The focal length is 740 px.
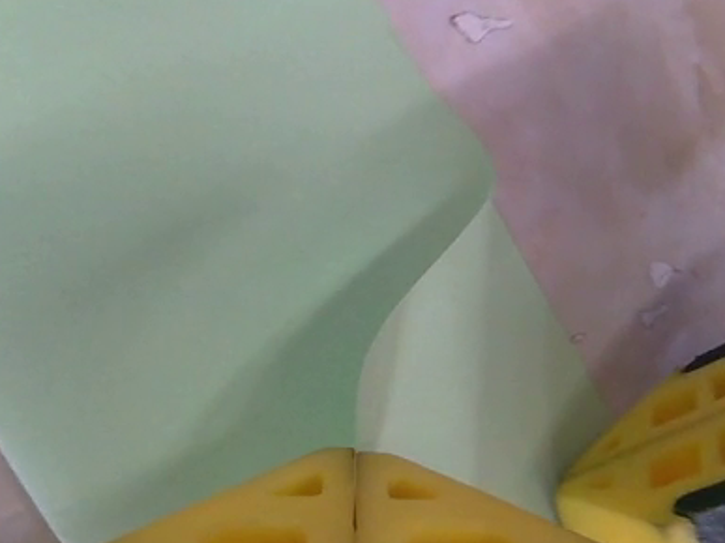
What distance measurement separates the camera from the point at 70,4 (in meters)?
0.12

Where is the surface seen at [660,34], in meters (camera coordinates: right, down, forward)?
(0.077, -0.061, 0.188)

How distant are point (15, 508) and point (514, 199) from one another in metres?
0.11

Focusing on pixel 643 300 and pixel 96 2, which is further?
pixel 643 300

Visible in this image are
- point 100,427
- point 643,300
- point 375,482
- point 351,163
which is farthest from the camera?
point 643,300

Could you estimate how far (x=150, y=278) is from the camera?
0.382 feet

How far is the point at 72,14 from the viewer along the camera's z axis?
11.4cm

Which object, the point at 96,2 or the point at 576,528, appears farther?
the point at 576,528

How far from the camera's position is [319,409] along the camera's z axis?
128 mm

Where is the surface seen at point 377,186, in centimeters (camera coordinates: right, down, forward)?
(0.3, -1.6, 13.9)

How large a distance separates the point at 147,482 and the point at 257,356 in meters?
0.03

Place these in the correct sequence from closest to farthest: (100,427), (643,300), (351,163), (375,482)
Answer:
(375,482) → (100,427) → (351,163) → (643,300)

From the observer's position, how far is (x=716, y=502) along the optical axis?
0.11 meters

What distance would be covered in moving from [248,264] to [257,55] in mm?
38

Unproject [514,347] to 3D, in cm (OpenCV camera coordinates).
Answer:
(3.1, 1.5, 15.1)

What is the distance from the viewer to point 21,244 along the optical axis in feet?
0.35

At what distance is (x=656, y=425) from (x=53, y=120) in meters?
0.12

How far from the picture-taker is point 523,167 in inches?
6.22

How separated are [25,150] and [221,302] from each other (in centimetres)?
3.8

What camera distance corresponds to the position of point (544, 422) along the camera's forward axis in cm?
15.2

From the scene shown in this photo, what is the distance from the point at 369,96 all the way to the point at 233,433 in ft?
0.22

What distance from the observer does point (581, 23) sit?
173 mm

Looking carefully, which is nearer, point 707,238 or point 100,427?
point 100,427
